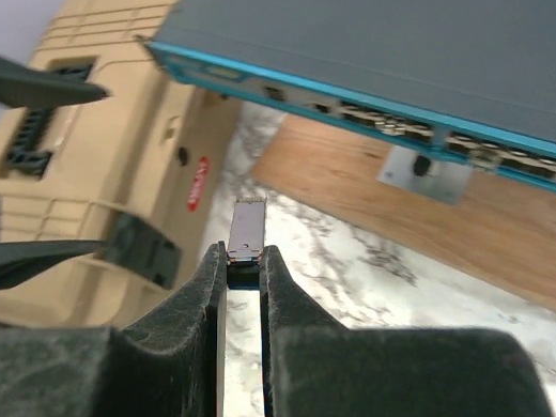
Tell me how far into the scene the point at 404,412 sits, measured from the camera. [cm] 3.1 cm.
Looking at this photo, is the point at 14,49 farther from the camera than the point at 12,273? Yes.
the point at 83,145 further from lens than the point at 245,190 No.
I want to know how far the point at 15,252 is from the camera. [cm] 21.7 cm.
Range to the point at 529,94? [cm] 21.4 cm.
